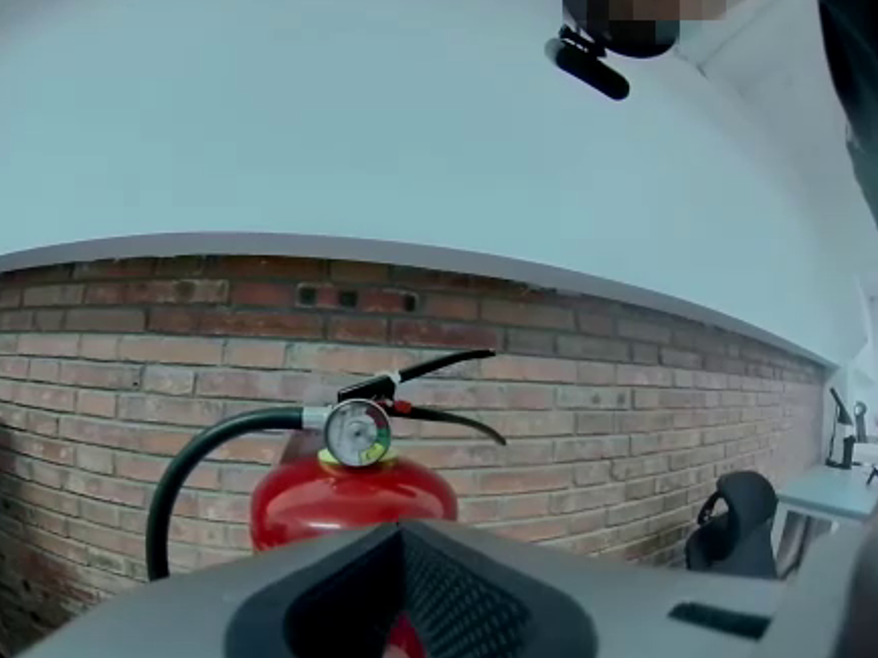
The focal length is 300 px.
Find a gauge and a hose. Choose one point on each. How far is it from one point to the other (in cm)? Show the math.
Gauge: pixel (355, 424), depth ≈ 16.5 cm
Hose: pixel (225, 432), depth ≈ 16.5 cm
Difference in the image plane ≈ 7.8 cm
Depth difference = 16.5 − 16.5 = 0.0 cm
Total distance = √(difference in the image plane² + depth difference²) = √(7.8² + 0.0²) = 7.8 cm
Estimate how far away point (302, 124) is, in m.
0.41
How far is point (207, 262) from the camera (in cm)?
52.8
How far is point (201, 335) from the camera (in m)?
0.52
